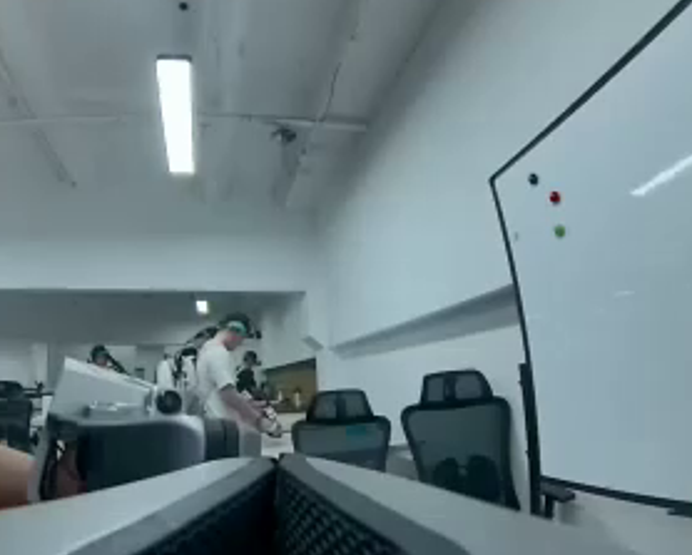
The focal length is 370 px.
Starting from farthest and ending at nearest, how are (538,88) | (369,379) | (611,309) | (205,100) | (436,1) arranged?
1. (369,379)
2. (205,100)
3. (436,1)
4. (538,88)
5. (611,309)

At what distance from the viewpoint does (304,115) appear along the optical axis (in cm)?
271.4

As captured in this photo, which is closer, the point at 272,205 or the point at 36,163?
the point at 36,163

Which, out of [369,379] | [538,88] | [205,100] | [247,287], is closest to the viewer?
[538,88]

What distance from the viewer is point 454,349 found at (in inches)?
82.27

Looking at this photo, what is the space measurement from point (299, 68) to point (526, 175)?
1899 millimetres

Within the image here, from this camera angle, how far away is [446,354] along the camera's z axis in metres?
2.15

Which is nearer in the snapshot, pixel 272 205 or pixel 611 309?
pixel 611 309

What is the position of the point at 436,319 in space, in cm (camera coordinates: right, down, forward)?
(54.2, 25.0, 223.6)

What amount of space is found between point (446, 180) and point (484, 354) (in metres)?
0.92

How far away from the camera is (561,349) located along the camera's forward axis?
2.914 feet

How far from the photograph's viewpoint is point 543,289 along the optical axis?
0.95 metres

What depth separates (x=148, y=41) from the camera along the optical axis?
1927 millimetres

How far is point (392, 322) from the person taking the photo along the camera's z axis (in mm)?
2564

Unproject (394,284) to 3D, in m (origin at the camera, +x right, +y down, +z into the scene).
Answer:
(0.327, 0.050, 2.544)

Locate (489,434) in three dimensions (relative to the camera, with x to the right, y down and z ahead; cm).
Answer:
(65.1, 69.4, 159.9)

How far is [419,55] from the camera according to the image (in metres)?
2.13

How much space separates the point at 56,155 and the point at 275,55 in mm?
2175

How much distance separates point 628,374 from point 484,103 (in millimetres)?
1406

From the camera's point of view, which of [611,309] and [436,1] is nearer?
[611,309]

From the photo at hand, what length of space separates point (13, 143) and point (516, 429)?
410.0cm

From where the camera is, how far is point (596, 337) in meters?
0.79

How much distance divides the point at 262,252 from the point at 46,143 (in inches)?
90.76
